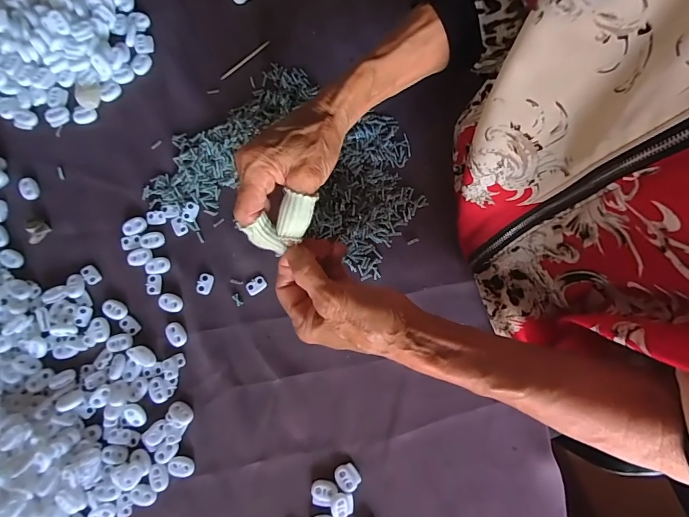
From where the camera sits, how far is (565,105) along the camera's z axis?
247 mm

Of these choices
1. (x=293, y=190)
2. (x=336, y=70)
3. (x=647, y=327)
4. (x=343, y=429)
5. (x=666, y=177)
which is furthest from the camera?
(x=336, y=70)

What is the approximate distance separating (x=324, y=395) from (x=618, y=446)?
223 mm

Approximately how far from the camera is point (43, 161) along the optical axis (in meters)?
0.40

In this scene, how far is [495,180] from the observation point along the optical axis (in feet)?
1.01

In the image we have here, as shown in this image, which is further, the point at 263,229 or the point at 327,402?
the point at 327,402

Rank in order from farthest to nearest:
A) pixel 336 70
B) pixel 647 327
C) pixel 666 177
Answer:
pixel 336 70, pixel 647 327, pixel 666 177

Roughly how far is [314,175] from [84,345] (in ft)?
0.89

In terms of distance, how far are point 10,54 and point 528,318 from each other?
563 millimetres

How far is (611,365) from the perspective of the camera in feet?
0.91

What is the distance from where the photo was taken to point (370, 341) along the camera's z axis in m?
0.29

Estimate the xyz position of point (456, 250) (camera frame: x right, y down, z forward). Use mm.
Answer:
(107, -8, 377)

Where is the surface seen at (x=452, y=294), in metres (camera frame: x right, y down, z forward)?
(0.101, 0.033, 0.370)

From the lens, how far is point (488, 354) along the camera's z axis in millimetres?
288

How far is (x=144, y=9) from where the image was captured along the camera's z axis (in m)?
0.43

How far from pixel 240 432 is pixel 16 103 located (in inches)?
15.55

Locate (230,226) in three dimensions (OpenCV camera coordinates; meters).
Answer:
(-0.110, -0.031, 0.388)

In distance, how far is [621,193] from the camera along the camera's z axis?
0.738 feet

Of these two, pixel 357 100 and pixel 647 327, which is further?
pixel 357 100

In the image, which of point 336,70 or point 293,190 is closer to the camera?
point 293,190

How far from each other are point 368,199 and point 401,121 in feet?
0.29

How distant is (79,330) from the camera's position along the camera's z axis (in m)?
0.37

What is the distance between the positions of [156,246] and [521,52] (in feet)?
1.12
